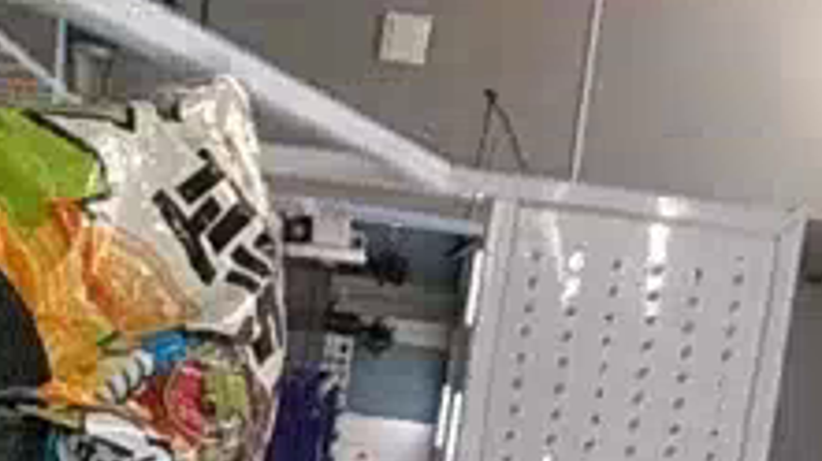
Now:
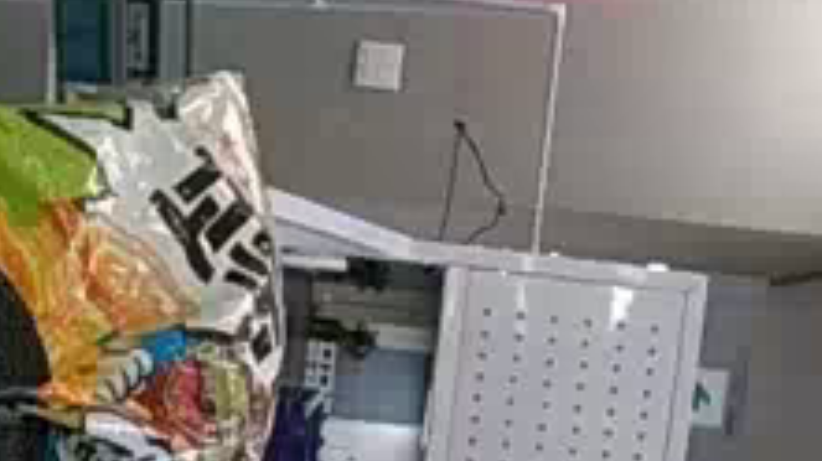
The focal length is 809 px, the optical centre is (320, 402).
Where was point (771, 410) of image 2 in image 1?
[806, 409]
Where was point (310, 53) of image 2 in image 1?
[333, 22]
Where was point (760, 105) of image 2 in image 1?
[809, 84]
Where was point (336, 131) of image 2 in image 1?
[359, 104]
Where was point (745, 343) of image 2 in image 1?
hidden
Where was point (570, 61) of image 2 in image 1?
[608, 34]
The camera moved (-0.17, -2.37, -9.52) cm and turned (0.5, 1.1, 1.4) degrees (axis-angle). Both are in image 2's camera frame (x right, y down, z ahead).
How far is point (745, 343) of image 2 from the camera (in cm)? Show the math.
Match in image 1: hidden, so can't triangulate
Depth by eye ≈ 315.7 cm
